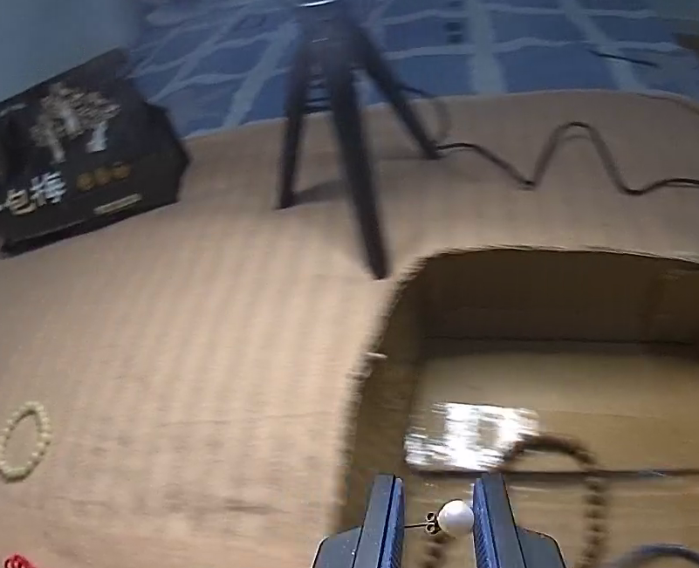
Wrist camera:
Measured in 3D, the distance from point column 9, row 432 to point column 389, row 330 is 12 inches.
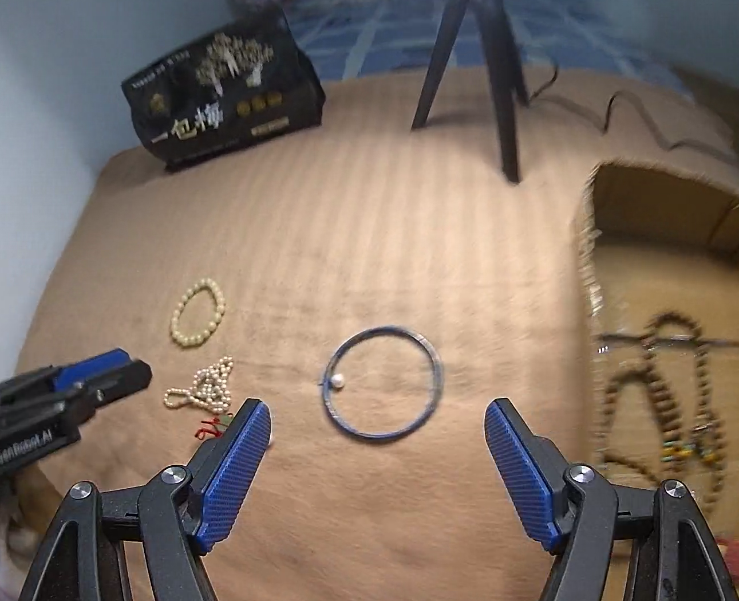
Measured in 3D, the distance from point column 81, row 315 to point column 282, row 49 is 15 inches.
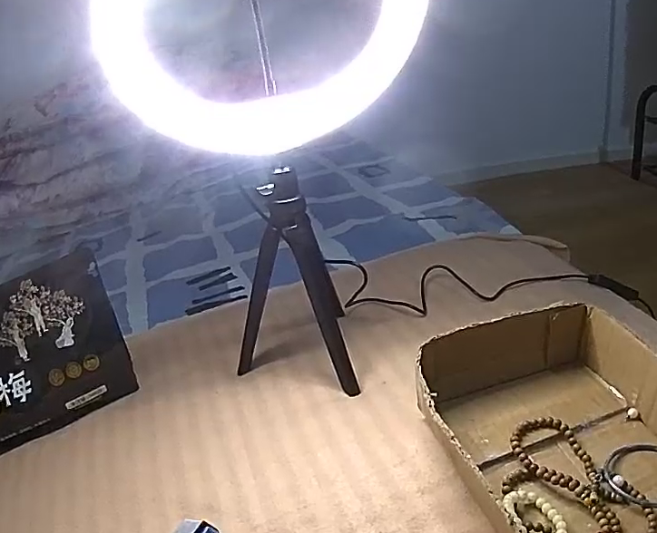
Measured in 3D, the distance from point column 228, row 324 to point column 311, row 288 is 7 inches.
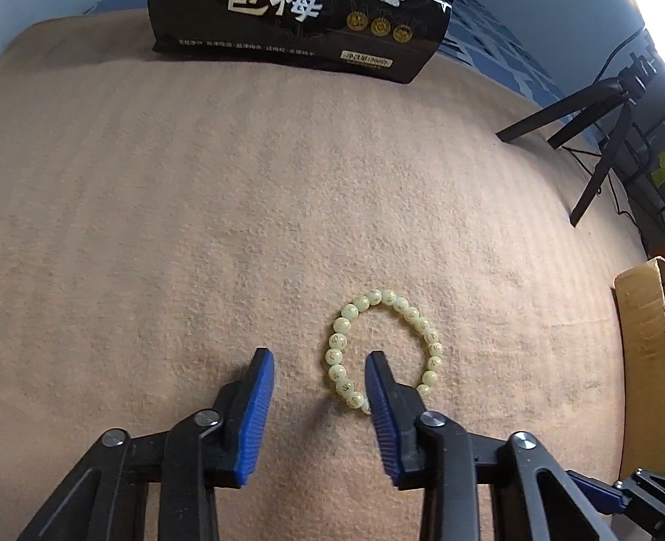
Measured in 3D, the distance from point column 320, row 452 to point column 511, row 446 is 3 inches.
